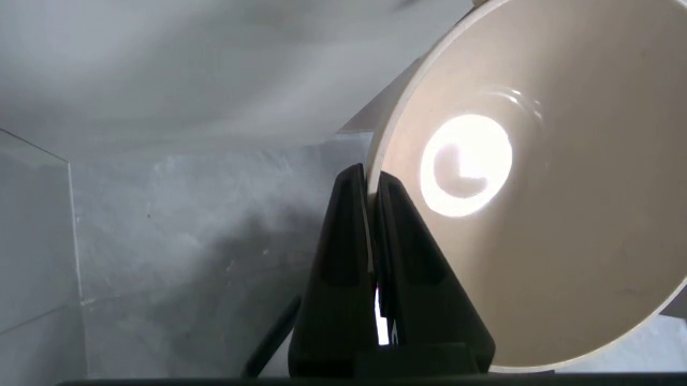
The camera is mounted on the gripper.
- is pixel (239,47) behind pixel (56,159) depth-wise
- No
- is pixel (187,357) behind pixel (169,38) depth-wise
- Yes
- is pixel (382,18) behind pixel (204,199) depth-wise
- No
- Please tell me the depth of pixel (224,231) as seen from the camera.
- 68.2 cm
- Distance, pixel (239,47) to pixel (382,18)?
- 11.6 cm
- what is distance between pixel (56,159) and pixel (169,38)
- 36.5 cm
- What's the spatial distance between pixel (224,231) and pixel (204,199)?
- 7.1 cm
